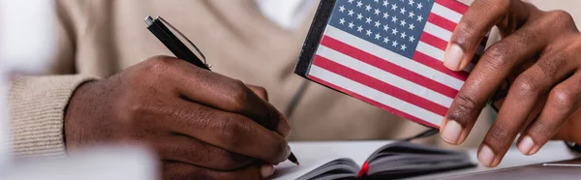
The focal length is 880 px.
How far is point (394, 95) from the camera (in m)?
0.61
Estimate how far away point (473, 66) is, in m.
0.62
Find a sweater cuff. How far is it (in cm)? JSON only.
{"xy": [41, 113], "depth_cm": 62.4}
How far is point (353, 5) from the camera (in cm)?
60.5
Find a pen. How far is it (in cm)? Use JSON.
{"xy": [181, 48], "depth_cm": 57.6}
